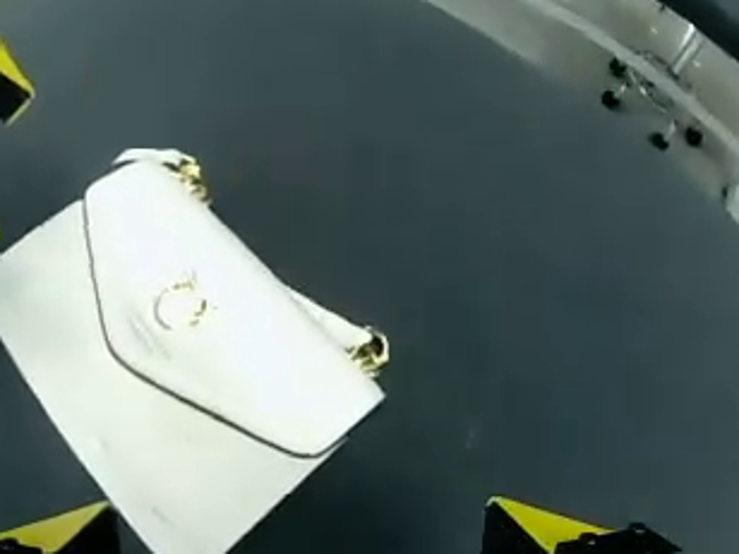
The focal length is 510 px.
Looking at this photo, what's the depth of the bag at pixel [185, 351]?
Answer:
23.2 centimeters, roughly.
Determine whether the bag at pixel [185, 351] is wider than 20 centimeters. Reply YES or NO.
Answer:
NO
